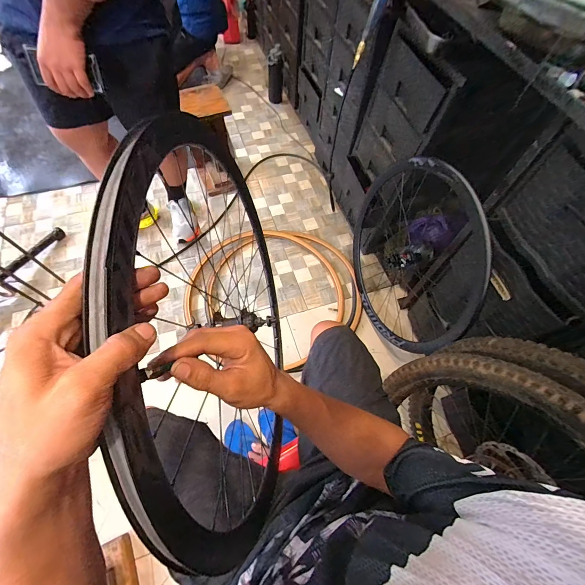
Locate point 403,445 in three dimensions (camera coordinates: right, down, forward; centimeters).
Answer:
(14.6, 20.1, 40.3)

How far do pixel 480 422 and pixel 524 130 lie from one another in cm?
66.7

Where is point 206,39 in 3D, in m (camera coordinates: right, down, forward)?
(-0.500, -1.481, 1.789)

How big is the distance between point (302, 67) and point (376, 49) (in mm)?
739

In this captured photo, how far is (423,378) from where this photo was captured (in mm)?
777

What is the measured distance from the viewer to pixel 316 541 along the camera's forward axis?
16.03 inches

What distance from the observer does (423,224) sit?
44.57 inches

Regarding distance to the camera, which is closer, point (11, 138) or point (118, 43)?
point (118, 43)

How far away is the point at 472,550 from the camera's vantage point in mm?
229

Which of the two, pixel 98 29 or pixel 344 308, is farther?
pixel 344 308

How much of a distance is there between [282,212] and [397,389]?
3.296ft

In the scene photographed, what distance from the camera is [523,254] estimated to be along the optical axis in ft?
2.300

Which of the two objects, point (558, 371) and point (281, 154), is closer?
point (558, 371)

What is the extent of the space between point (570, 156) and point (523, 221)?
0.149 m

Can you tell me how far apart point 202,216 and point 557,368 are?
1.419 metres

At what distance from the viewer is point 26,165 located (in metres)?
1.624

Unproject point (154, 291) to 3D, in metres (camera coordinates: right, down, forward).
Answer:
(-0.120, -0.001, 0.267)

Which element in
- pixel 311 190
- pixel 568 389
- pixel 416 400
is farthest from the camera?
pixel 311 190

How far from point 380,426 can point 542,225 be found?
0.588m

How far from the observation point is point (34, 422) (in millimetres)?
175

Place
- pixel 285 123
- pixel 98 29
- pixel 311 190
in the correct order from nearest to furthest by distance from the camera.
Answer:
pixel 98 29
pixel 311 190
pixel 285 123

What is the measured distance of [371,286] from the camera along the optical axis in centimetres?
135.4

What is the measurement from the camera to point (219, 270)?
1291mm
